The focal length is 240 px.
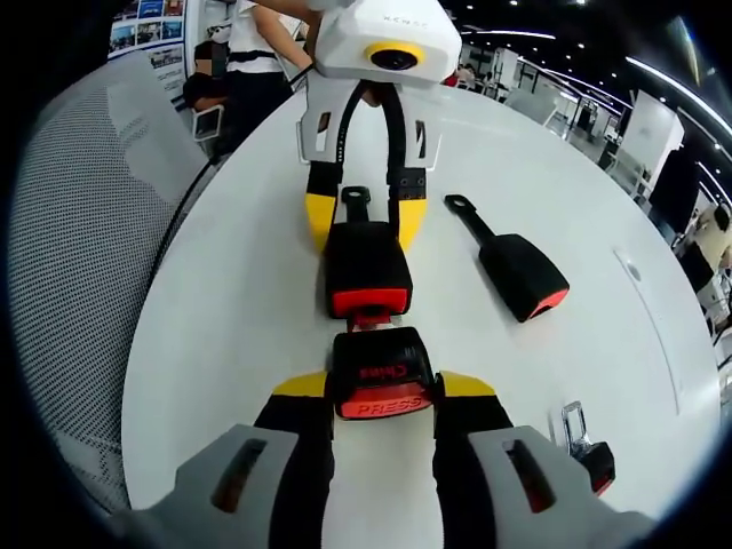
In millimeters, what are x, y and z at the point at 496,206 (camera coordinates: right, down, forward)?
(143, -77, 249)

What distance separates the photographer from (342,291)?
0.129 metres

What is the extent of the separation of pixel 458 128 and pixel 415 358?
0.517m

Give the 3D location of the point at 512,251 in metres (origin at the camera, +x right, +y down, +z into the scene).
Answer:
(0.107, -0.017, 0.165)

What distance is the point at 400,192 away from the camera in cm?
15.8

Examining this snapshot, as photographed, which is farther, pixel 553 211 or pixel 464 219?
pixel 553 211

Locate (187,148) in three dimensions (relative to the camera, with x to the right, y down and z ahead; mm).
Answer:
(-245, -164, 217)

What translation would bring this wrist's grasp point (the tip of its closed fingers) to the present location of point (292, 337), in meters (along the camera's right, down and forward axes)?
(-0.054, -0.022, 0.014)

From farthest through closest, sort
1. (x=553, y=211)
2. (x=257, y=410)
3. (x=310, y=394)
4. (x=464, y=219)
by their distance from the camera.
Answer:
(x=553, y=211) > (x=464, y=219) > (x=257, y=410) > (x=310, y=394)

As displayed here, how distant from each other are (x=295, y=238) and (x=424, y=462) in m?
0.184

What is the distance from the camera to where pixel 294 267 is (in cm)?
17.4

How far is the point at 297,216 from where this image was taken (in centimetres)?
21.1

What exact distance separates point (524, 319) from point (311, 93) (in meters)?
0.203

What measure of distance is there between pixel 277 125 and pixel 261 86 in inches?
26.16

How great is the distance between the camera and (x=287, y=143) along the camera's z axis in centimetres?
32.7

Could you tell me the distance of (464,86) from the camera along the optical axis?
3.422 meters

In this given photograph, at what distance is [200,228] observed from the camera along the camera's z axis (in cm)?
19.6

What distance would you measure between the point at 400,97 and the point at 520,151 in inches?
17.61

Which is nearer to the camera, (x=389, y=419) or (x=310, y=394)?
(x=310, y=394)

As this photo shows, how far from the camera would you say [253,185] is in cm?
24.5

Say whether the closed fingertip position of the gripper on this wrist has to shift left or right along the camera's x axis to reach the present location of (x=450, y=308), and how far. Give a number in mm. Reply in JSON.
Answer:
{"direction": "right", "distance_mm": 49}

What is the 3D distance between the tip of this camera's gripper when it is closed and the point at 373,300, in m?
0.048

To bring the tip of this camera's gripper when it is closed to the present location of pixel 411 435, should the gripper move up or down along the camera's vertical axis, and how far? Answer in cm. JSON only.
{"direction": "down", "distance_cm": 2.4}

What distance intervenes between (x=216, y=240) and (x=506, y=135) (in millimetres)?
653

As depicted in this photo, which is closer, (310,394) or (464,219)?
(310,394)

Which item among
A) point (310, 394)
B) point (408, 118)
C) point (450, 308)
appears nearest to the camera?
point (310, 394)

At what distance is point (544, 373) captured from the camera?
5.07 inches
